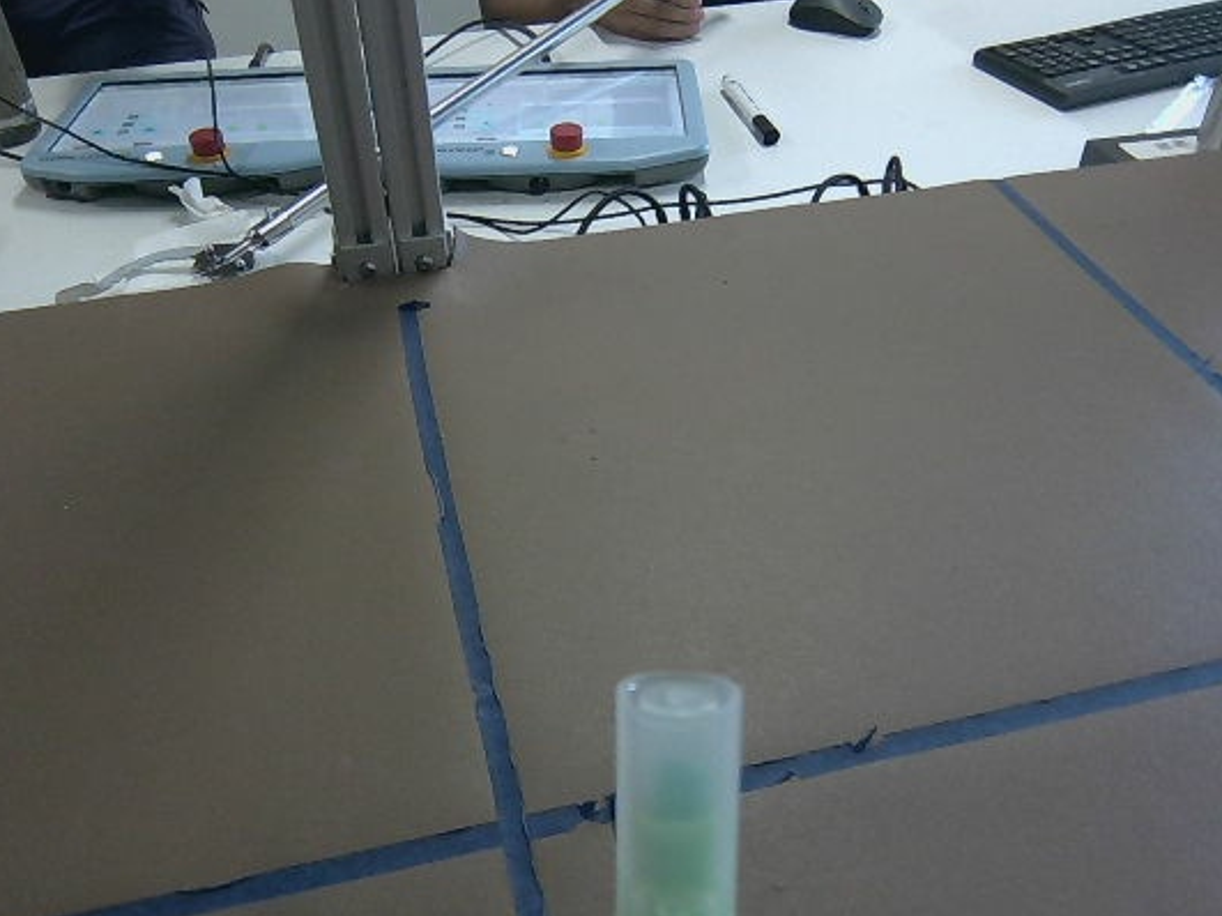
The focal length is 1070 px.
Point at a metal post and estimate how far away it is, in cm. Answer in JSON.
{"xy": [360, 102], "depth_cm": 55.7}
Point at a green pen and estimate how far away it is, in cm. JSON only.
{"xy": [680, 864], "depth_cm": 15.6}
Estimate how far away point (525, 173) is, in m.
0.914
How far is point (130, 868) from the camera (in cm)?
35.8
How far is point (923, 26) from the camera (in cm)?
123.1
